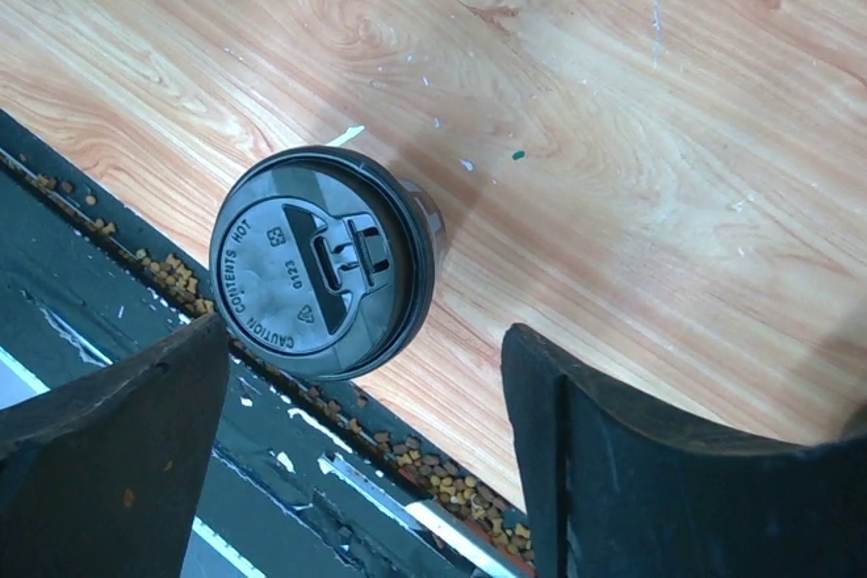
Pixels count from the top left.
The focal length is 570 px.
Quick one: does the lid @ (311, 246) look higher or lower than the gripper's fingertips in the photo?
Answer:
higher
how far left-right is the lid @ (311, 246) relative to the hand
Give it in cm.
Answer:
2.1 left
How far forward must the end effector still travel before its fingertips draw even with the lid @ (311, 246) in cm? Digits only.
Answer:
5.2
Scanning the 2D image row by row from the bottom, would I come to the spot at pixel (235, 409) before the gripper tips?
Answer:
yes
